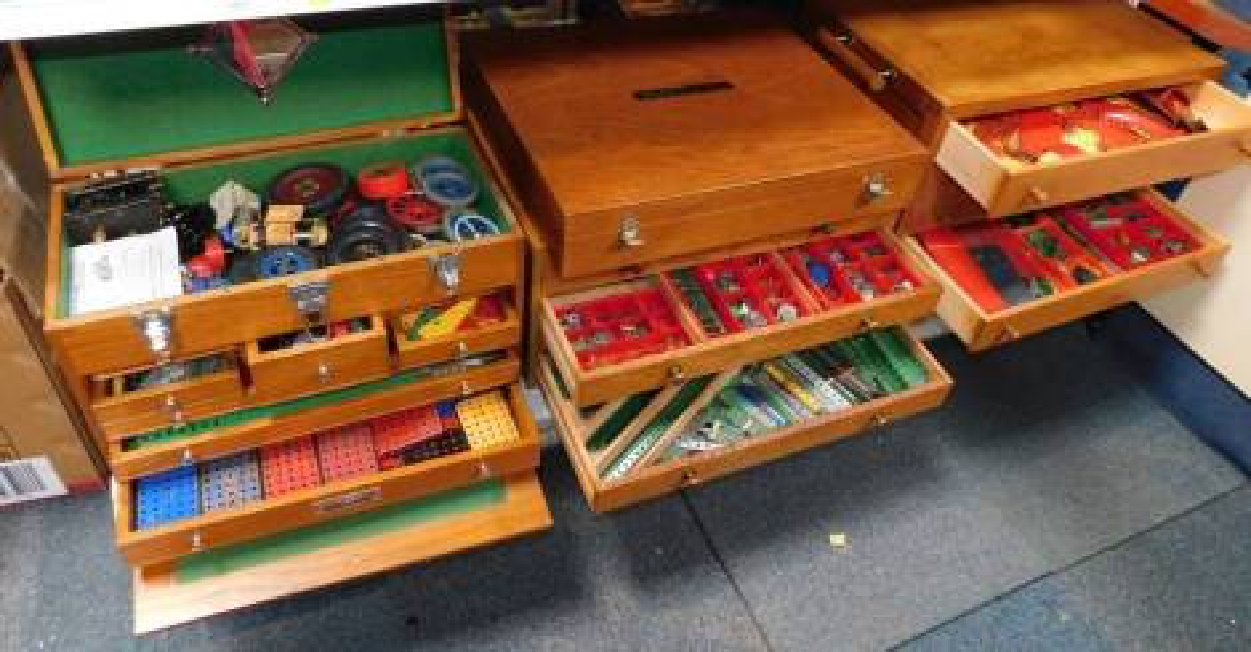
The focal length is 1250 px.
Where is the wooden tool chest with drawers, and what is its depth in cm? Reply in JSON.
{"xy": [704, 243], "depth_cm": 126.9}
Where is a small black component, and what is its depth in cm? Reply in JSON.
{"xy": [115, 208], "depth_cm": 120.9}
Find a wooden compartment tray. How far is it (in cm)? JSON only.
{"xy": [323, 498], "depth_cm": 127.4}
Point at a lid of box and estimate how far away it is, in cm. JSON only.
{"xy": [680, 110], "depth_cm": 130.6}
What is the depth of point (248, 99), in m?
1.278
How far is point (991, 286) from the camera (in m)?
1.498
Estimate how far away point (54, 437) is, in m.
1.444
